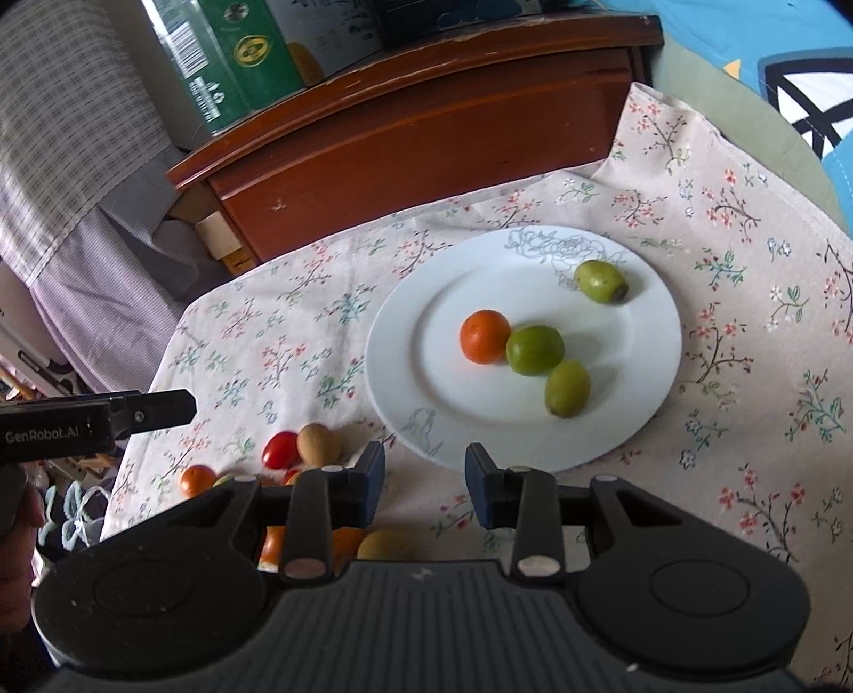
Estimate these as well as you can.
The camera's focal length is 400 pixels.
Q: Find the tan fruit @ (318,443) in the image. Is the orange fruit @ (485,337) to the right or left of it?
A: right
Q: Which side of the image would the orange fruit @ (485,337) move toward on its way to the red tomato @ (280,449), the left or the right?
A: left
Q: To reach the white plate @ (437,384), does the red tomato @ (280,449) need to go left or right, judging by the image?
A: right
